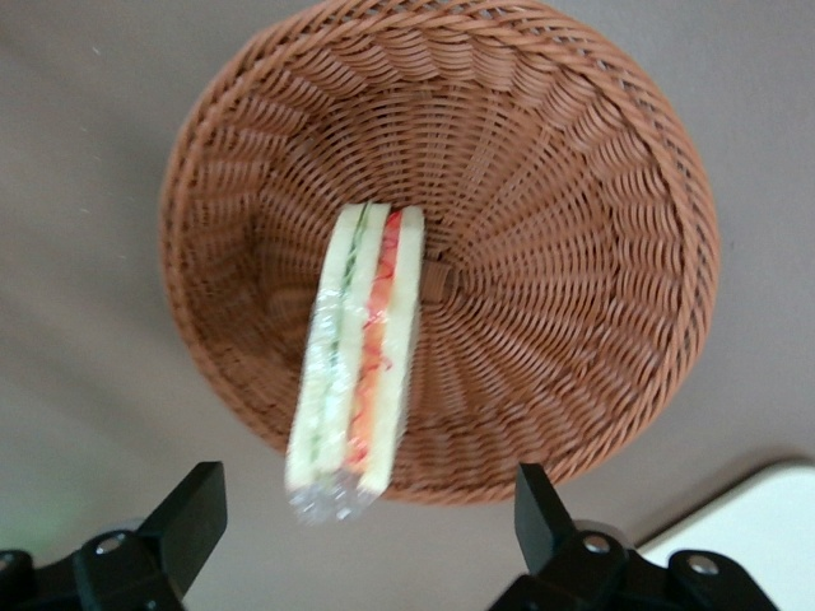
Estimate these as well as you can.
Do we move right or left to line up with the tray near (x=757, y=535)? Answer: right
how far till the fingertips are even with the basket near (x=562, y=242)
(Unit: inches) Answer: 5.2 in
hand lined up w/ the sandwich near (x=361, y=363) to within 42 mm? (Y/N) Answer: Y
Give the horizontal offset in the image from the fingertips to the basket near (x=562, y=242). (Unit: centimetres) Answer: right 9.9 cm
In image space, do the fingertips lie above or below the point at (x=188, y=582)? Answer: above
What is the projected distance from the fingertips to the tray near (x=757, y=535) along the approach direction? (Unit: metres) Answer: 0.183 m
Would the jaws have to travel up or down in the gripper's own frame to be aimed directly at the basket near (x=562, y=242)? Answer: up
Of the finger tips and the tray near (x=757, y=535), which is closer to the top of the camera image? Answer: the finger tips
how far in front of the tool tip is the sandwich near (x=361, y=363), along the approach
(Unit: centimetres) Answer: 8.4 cm
